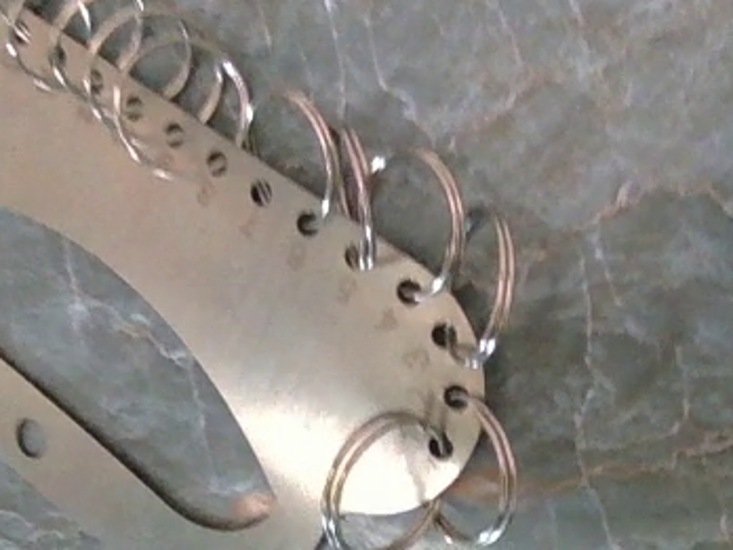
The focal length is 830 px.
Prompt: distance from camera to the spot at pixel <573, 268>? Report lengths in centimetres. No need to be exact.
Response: About 12 cm.

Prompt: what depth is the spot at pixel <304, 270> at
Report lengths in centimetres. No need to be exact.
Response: About 14 cm from the camera.

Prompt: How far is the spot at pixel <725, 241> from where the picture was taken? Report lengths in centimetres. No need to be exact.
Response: 11 cm or so.

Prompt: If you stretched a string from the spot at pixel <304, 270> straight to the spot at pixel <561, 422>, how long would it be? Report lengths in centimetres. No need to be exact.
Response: About 5 cm apart.

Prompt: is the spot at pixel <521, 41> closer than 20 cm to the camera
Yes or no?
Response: yes

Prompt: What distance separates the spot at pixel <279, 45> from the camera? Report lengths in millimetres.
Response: Depth: 137 mm.

